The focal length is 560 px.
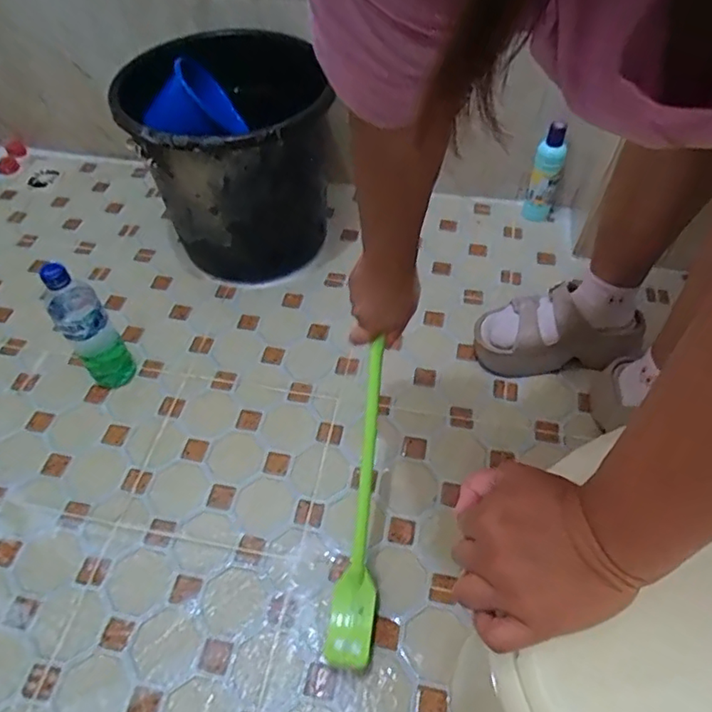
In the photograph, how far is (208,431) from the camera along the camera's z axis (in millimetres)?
817

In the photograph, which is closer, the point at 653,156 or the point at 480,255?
the point at 653,156

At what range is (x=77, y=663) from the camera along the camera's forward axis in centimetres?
63.5

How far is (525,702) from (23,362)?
88.3 cm

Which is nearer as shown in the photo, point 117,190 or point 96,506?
point 96,506

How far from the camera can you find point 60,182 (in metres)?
1.174

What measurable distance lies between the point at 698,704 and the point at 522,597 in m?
0.103

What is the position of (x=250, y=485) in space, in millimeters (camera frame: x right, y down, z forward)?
(-146, 178, 767)

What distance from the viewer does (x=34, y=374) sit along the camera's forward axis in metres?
0.879

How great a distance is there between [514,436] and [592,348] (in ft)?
0.602

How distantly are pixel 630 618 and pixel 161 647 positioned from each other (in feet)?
1.768

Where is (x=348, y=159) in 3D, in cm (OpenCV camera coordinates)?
(-1.5, -38.2, 108.2)

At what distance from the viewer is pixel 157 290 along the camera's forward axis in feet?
3.264

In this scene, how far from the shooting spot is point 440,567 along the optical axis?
69.2 centimetres

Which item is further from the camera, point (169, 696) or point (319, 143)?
point (319, 143)

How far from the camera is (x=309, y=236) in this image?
101.5cm

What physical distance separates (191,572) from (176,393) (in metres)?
0.280

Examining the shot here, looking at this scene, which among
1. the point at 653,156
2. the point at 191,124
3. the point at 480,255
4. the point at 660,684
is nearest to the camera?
the point at 660,684

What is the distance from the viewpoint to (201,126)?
0.847m

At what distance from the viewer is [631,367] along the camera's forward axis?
0.756 m

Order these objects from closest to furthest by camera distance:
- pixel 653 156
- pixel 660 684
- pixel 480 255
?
pixel 660 684 < pixel 653 156 < pixel 480 255

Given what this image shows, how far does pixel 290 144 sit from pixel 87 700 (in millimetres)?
741

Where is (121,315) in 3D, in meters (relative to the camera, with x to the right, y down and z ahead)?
(-0.400, -0.069, 0.947)
